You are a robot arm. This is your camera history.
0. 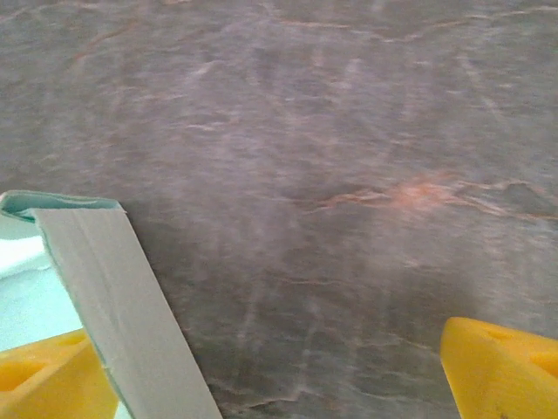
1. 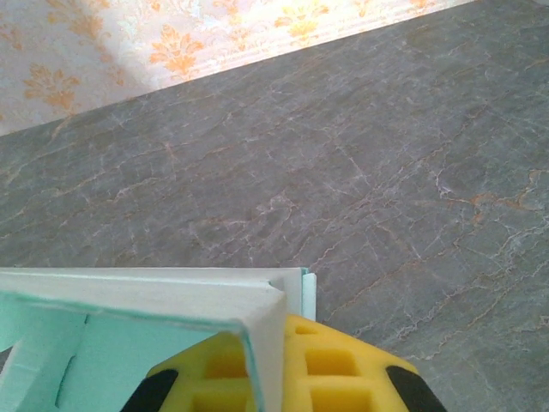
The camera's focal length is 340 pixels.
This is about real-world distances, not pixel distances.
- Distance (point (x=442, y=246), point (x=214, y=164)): 192 millimetres
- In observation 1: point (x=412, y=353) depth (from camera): 181 millimetres
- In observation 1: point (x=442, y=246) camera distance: 215 millimetres
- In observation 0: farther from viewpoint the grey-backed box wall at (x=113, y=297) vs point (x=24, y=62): point (x=24, y=62)
